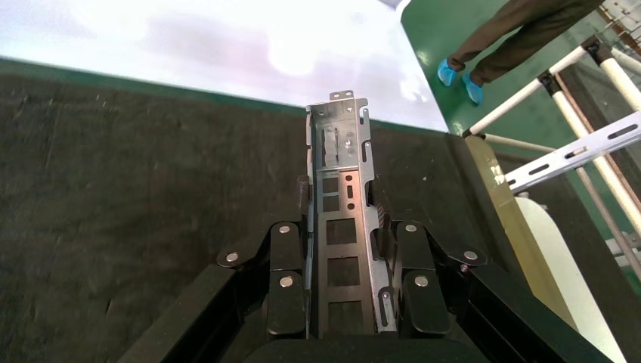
Which object, the point at [551, 345] or the point at [293, 76], has more distance to the camera?

The point at [293, 76]

please estimate depth for the point at [401, 125]

325 mm

Identify whichever of the point at [605, 158] and the point at [260, 85] lies farther from the camera.

The point at [605, 158]

Between the point at [74, 166] and the point at [617, 159], which is nearer the lens?

The point at [74, 166]

Length of the straight line joining the point at [74, 166] and the point at [605, 158]?

1021 mm

